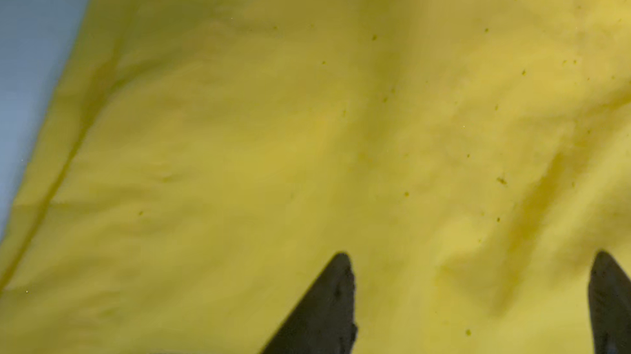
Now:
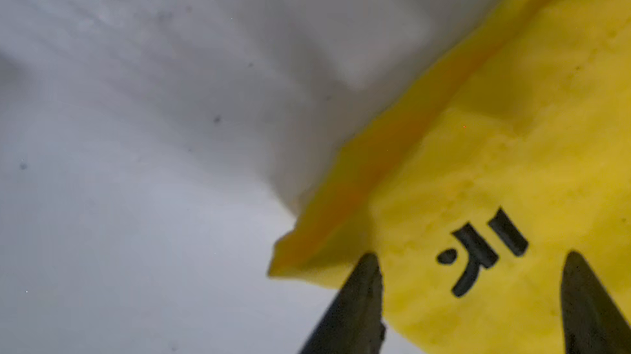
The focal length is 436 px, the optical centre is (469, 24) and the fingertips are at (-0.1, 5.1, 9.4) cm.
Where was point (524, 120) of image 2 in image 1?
[111, 281]
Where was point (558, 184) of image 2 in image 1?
[220, 297]
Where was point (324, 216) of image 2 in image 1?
out of view
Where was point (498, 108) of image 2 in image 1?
[62, 290]
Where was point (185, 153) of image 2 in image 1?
out of view
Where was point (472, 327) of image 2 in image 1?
out of view
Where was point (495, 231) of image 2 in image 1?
out of view
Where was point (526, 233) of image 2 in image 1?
[215, 353]
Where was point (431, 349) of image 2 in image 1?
out of view
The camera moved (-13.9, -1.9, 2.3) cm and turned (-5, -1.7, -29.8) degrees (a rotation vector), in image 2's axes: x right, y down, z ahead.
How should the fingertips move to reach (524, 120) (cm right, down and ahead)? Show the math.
In image 1: (111, 281)
Lens distortion: small
Corrected for the turn = (111, 281) rotated by (5, 1.7, 29.8) degrees = (75, 34)
Parallax in x = 75 − 524 = -449 px
Pixels from centre = 75 − 469 = -394 px
Depth = (focal length × move right − pixels from centre × move ahead) / parallax = (436 × (-13.9) − (-394) × 2.3) / (-449) = (-6060.4 − (-906.2)) / (-449) = -5154.2 / (-449) = 11.5 cm
Right of the camera = (x − centre x) × depth / focal length = (524 − 469) × 11.5 / 436 = 1.5 cm
Down from the camera = (y − centre y) × depth / focal length = (120 − 24) × 11.5 / 436 = 2.5 cm
Offset = (right, down, depth) − fingertips = (1.5, 2.5, 11.5) − (-0.1, 5.1, 9.4) = (1.6, -2.6, 2.1) cm
Between the fingers? no
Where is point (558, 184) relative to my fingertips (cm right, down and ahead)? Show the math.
In image 1: (220, 297)
Lens distortion: small
Corrected for the turn = (220, 297) rotated by (5, 1.7, 29.8) degrees = (157, 99)
Parallax in x = 157 − 558 = -401 px
Pixels from centre = 157 − 469 = -312 px
Depth = (focal length × move right − pixels from centre × move ahead) / parallax = (436 × (-13.9) − (-312) × 2.3) / (-401) = (-6060.4 − (-717.6)) / (-401) = -5342.8 / (-401) = 13.3 cm
Right of the camera ≈ 2.7 cm
Down from the camera ≈ 4.6 cm
Offset = (right, down, depth) − fingertips = (2.7, 4.6, 13.3) − (-0.1, 5.1, 9.4) = (2.8, -0.5, 3.9) cm
Between the fingers? no
